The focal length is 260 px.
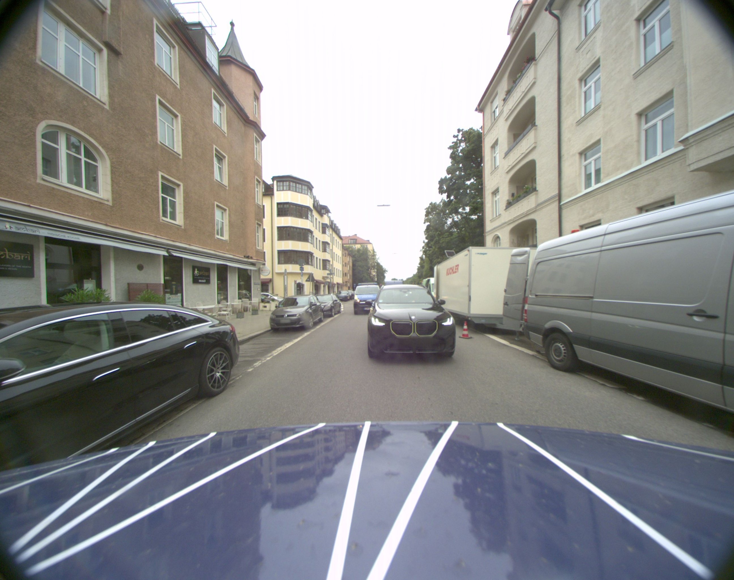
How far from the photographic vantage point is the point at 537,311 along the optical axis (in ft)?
18.1

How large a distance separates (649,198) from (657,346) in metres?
10.0

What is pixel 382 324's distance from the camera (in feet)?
18.2

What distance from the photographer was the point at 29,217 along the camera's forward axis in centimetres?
696

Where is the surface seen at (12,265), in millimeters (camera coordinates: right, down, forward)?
(-9175, -714, 6650)

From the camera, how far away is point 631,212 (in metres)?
10.0

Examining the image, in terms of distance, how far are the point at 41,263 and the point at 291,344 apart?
23.9 ft

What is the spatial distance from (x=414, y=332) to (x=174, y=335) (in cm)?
403

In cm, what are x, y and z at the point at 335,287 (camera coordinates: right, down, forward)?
(-744, -113, 5860)

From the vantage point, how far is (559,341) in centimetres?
474

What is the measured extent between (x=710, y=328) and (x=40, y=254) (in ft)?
45.0

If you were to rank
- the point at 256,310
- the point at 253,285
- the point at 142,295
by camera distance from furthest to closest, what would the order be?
the point at 253,285
the point at 256,310
the point at 142,295

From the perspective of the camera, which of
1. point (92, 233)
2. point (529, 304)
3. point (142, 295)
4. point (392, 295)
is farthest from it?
point (142, 295)

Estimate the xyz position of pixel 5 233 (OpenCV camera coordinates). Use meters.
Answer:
(-8.98, -1.47, 6.37)

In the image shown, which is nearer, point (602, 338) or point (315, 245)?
point (602, 338)

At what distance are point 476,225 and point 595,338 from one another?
33.0 m

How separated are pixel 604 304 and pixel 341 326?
9.46 metres

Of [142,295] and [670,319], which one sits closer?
[670,319]

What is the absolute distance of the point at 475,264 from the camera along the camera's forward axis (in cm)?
847

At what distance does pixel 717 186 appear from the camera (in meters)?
7.48

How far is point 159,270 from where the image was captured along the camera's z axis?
1122 cm

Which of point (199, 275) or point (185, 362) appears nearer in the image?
point (185, 362)

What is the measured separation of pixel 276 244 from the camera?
3459 cm
